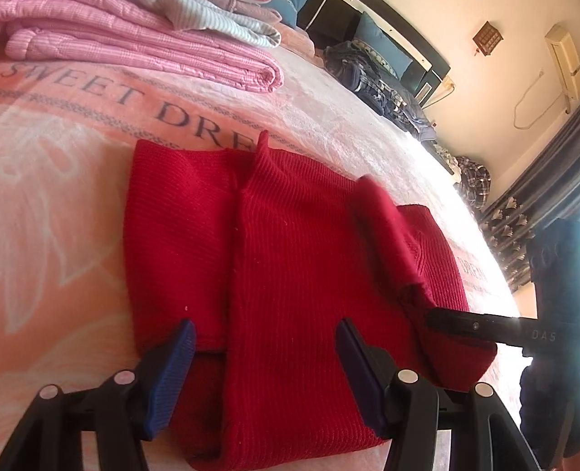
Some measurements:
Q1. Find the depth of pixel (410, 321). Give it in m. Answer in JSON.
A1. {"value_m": 0.207}

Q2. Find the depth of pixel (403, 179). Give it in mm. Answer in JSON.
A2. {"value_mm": 597}

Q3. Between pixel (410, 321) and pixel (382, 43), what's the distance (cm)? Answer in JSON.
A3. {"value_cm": 161.6}

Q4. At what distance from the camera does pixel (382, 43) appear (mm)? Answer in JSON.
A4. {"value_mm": 1241}

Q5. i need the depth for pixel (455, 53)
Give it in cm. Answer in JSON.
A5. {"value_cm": 139.5}

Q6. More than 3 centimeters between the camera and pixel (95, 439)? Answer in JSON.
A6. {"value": true}

